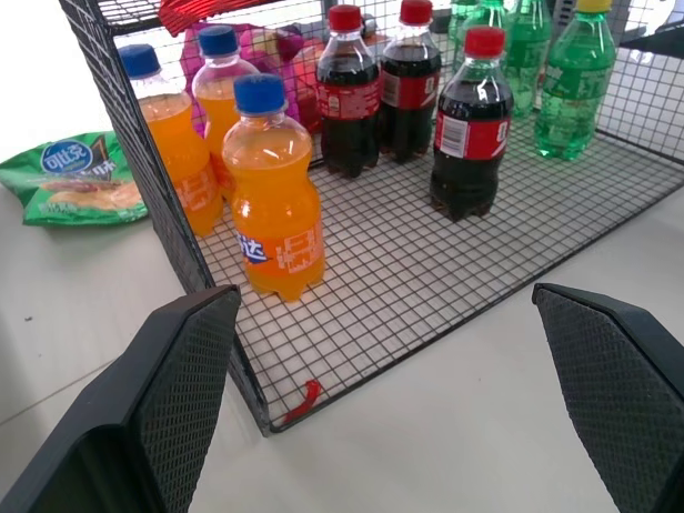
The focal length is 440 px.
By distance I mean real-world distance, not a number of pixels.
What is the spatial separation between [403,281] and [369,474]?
0.160 m

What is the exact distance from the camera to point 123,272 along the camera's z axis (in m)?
0.399

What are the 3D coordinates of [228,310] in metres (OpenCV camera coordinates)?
(-0.025, 0.012, 0.098)

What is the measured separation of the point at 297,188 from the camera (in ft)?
0.952

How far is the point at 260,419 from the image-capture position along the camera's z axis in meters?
0.259

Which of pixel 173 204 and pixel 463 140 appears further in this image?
pixel 463 140

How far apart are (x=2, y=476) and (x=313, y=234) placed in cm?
24.4

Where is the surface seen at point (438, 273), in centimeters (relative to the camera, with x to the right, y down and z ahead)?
(8.0, 1.4, 36.6)

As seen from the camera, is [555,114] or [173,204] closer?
[173,204]

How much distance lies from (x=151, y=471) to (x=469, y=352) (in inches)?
10.57

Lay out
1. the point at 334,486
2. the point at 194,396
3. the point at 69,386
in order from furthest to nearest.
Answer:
the point at 69,386 > the point at 334,486 > the point at 194,396

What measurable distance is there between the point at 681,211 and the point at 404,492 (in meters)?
0.365

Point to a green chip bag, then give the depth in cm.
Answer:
[76,181], 46.9 cm

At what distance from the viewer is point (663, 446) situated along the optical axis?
6.2 centimetres

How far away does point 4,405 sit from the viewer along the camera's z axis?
30.1 centimetres

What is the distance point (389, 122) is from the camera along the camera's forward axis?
1.538 feet

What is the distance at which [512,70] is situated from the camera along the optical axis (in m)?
0.482

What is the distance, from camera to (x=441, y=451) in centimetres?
25.2
